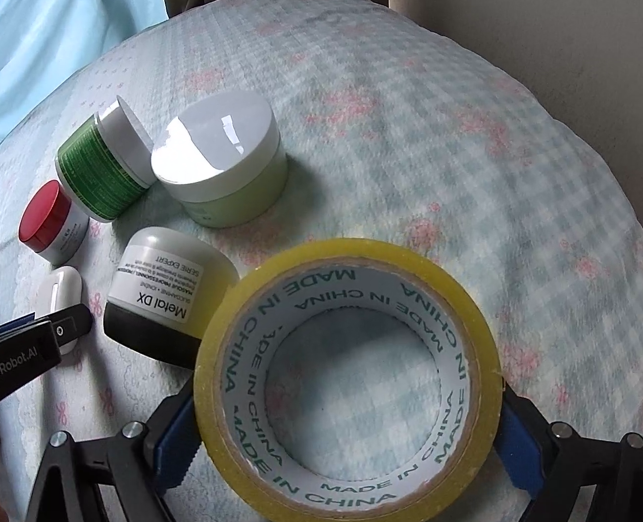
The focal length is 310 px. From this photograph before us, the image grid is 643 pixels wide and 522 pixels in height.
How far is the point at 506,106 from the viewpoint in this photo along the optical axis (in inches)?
6.97

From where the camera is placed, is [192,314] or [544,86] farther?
[544,86]

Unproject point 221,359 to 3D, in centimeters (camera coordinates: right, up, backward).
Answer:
(-3.1, -2.9, -8.5)

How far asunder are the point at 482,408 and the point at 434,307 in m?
0.035

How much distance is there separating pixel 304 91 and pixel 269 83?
0.036 meters

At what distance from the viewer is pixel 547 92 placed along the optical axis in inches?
11.25

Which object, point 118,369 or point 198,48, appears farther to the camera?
point 198,48

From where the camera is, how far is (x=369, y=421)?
4.00 inches

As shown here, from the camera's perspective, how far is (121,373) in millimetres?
125

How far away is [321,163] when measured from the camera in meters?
0.160

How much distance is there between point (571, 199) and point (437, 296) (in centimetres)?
13.7

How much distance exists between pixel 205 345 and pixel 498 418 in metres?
0.091

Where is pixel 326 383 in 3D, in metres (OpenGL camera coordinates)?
(0.001, -0.047, -0.110)

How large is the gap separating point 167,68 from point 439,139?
304 millimetres

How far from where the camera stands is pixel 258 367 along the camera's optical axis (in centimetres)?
10.5

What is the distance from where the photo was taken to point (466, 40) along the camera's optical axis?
0.381m

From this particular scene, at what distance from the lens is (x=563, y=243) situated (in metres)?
0.124

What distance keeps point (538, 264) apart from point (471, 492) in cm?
10.8

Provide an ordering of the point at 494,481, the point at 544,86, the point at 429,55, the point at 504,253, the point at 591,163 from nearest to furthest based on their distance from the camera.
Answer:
the point at 494,481 < the point at 504,253 < the point at 591,163 < the point at 429,55 < the point at 544,86

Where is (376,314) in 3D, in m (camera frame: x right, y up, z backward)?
(0.022, -0.022, -0.120)

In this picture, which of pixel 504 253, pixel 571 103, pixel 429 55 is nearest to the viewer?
pixel 504 253

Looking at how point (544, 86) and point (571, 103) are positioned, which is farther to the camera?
point (544, 86)

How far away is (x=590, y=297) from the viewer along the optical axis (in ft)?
0.356
